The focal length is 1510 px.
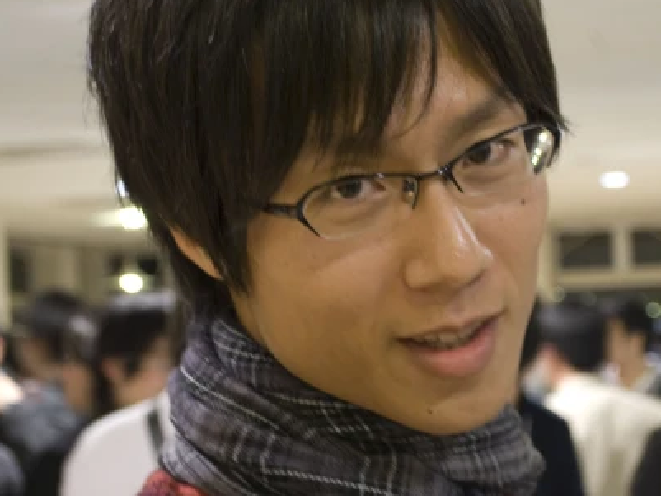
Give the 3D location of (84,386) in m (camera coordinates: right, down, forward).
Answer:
(-0.81, 0.46, 5.07)

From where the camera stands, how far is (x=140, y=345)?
386 cm

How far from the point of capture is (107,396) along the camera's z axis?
4.28 metres

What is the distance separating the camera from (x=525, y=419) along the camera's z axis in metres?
1.20

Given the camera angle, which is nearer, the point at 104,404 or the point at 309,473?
the point at 309,473

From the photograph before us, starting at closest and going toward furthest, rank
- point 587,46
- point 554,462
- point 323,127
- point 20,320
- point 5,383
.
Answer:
point 323,127 → point 554,462 → point 5,383 → point 20,320 → point 587,46

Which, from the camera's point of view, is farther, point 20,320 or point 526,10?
point 20,320

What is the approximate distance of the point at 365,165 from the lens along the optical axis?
830 millimetres

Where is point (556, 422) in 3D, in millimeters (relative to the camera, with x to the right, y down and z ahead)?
(572, 443, 3795)

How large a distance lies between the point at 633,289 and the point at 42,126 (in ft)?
37.0

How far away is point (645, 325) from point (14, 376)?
333 centimetres

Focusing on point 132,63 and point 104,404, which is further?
point 104,404

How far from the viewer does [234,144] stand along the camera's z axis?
0.84 m

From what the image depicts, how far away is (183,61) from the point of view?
0.84m

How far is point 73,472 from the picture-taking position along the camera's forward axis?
3.11 metres

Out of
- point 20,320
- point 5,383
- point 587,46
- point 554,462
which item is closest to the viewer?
point 554,462

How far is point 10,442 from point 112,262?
18.1 m

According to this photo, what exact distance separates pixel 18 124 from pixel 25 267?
379 inches

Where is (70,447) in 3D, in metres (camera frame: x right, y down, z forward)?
(-0.60, 0.46, 3.53)

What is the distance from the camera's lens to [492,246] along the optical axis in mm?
866

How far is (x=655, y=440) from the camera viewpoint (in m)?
3.04

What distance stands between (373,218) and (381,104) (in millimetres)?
63

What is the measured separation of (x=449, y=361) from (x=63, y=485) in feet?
8.21
